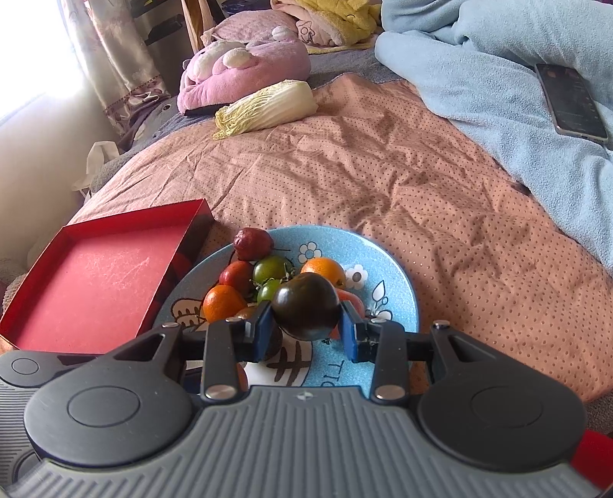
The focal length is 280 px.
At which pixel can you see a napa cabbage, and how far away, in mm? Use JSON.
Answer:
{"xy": [267, 107], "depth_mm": 463}

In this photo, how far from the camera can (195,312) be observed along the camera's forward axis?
237 mm

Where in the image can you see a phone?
(571,100)

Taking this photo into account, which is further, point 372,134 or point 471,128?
point 372,134

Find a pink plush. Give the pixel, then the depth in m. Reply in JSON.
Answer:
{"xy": [245, 64], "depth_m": 0.527}

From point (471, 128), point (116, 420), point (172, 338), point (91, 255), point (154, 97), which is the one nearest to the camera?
point (116, 420)

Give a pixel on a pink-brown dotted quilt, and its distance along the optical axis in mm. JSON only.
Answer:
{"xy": [383, 172], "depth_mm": 317}

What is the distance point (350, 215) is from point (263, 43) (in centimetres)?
64.5

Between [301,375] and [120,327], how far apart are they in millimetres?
198

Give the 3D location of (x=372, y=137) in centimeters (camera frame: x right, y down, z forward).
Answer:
(9.7, -15.0, 39.2)

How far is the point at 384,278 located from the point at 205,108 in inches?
24.41

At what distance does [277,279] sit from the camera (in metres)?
0.221

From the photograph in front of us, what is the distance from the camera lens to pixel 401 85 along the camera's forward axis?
1.692 feet

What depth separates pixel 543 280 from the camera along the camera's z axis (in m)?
0.169

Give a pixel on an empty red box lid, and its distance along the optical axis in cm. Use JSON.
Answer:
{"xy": [100, 279], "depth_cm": 30.4}

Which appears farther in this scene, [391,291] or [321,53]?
[321,53]

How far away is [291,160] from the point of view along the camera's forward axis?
378mm

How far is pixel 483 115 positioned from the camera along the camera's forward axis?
0.265 metres

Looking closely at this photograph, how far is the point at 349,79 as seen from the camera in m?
0.506

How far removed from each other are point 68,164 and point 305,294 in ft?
5.391

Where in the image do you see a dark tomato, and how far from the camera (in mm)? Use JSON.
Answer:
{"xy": [306, 306], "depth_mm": 127}

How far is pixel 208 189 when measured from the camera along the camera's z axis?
15.52 inches

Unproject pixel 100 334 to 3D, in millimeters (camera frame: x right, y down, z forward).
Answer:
(-222, 101, 238)
